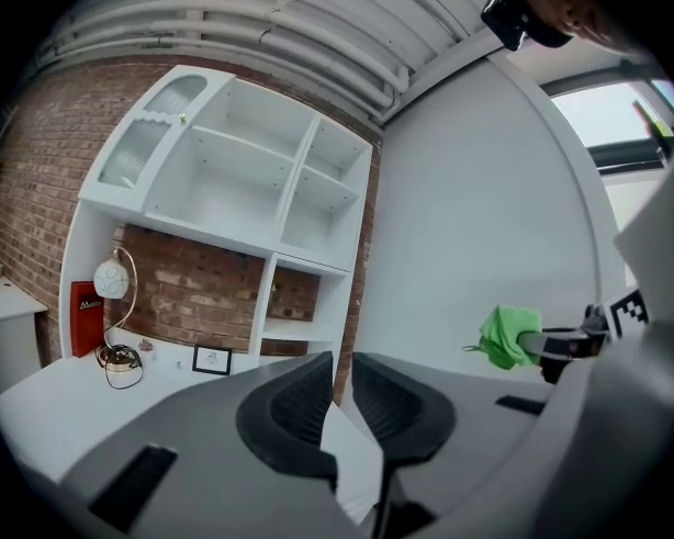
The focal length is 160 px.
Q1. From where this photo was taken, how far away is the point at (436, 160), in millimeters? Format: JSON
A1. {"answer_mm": 753}

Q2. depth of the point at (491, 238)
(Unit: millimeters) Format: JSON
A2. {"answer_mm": 489}

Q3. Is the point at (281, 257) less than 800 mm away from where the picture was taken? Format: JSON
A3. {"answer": true}

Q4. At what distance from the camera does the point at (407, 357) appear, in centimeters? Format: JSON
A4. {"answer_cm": 67.4}

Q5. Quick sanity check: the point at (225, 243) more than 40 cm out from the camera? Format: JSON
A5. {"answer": true}

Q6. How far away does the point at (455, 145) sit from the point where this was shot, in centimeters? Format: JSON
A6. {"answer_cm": 65.7}

